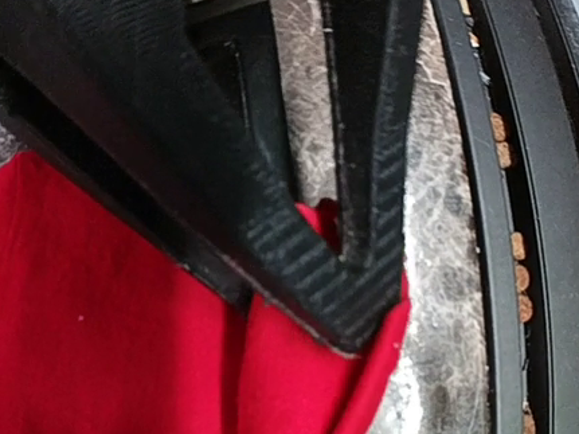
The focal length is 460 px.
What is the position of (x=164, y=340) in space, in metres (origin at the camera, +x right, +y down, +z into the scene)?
(-0.029, 0.028, 0.101)

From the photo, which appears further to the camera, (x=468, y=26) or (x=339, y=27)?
(x=468, y=26)

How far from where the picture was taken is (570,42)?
133mm

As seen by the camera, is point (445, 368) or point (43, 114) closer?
point (43, 114)

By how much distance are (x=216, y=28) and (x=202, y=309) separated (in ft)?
0.207

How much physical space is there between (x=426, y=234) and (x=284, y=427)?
62 mm

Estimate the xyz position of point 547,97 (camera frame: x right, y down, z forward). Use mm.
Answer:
(81, -39, 127)

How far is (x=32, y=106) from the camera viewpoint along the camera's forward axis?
0.068 meters

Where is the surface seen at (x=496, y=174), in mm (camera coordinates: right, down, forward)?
(57, -13, 119)

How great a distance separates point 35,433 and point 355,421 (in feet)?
0.262

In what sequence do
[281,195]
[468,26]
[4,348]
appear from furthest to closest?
[468,26] → [4,348] → [281,195]

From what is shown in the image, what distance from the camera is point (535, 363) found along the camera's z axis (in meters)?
0.109

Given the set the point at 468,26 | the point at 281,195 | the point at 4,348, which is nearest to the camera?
the point at 281,195

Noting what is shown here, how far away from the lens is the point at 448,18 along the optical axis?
0.434ft

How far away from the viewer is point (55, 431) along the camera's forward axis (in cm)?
9.5

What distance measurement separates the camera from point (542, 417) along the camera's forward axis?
0.105 m

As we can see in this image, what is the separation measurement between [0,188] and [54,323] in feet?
0.135

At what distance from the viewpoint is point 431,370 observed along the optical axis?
0.106 meters

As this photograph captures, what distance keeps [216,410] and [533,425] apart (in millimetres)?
87

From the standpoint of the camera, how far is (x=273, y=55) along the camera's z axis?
0.103 metres

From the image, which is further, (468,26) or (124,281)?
(468,26)

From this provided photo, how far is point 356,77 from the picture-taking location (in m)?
0.069
